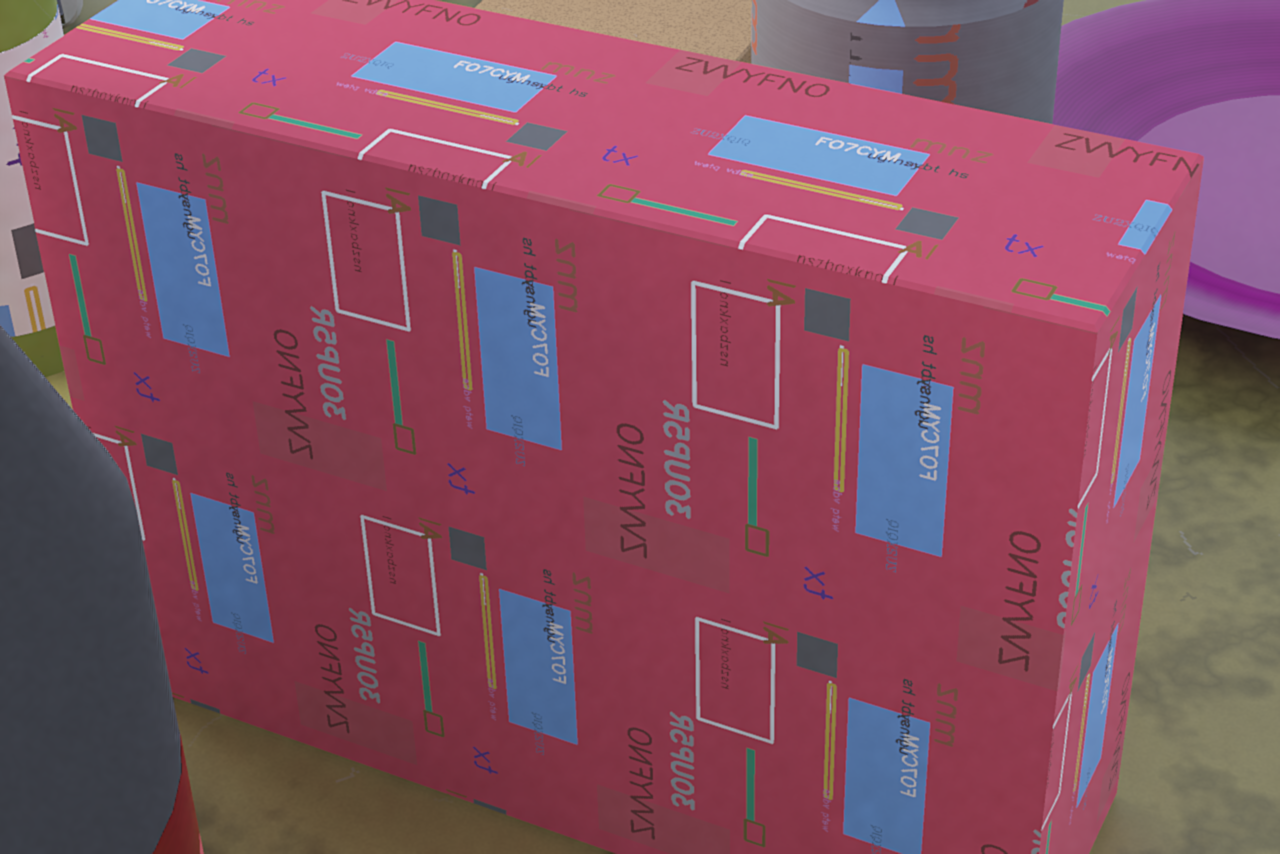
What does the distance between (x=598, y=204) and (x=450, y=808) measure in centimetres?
16.0

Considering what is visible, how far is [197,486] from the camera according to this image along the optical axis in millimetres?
469

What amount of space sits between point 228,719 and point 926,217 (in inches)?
8.52

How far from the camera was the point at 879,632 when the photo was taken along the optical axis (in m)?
0.40

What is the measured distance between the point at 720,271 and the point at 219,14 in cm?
13.2

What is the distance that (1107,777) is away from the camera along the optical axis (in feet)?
1.53

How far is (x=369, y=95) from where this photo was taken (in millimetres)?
417

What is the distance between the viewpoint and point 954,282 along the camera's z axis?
1.180ft

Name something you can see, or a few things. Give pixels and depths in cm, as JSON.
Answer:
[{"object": "box", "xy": [620, 416], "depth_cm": 40.4}]

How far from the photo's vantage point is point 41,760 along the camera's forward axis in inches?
9.60

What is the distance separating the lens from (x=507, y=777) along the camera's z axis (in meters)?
0.47

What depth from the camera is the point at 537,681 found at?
1.485 ft

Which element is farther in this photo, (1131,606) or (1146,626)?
(1146,626)

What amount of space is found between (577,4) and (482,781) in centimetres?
33.5

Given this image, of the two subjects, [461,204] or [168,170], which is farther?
[168,170]

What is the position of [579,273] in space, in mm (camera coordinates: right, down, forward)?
(-10, -26, 390)

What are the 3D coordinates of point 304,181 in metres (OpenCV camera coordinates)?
(-0.060, -0.044, 0.408)

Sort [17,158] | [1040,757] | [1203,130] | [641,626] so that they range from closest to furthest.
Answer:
[1040,757]
[641,626]
[17,158]
[1203,130]
